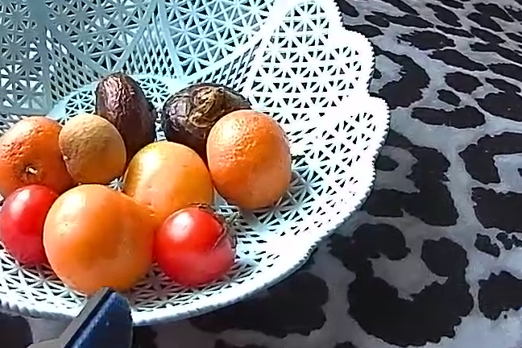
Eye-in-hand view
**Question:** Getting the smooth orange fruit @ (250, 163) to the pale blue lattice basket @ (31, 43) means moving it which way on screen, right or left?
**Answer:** left

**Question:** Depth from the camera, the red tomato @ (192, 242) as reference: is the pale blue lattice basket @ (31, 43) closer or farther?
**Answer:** farther

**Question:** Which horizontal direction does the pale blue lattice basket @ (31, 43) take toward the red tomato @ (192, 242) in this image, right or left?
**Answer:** right

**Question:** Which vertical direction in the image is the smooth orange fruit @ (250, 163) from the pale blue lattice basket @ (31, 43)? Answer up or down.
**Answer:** down

